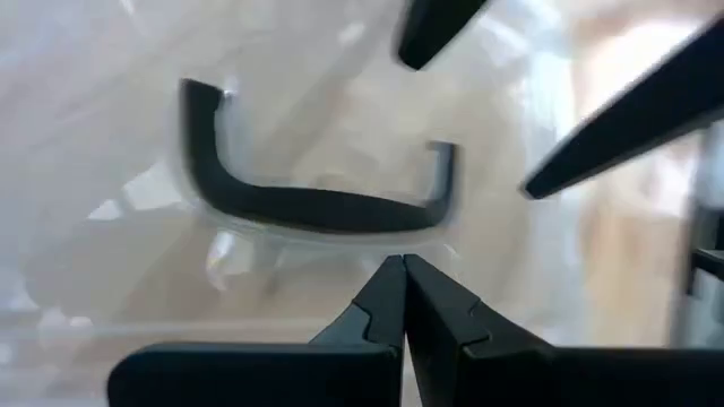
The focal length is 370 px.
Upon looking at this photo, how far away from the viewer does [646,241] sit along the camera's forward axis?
253mm

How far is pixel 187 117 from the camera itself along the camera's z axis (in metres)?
0.111

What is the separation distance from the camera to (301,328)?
0.125 metres

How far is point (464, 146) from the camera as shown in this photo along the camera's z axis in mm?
176

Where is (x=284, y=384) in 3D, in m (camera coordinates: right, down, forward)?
(-0.008, 0.017, 0.035)

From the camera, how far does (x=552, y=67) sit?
0.222 metres

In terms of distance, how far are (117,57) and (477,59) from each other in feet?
0.517

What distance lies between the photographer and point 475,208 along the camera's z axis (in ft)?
0.574

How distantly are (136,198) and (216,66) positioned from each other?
5.0 cm

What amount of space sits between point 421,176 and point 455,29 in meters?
0.069

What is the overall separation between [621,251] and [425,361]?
222 millimetres

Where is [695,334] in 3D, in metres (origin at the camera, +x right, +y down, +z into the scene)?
(0.231, 0.089, 0.253)

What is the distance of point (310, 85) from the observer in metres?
0.137

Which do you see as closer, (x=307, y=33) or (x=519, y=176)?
(x=307, y=33)

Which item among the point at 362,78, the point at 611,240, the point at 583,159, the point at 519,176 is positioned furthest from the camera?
the point at 611,240

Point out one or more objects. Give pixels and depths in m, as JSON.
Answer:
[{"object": "black handle", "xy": [317, 206], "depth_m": 0.127}]

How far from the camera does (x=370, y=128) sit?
0.148m

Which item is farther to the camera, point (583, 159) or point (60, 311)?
point (60, 311)
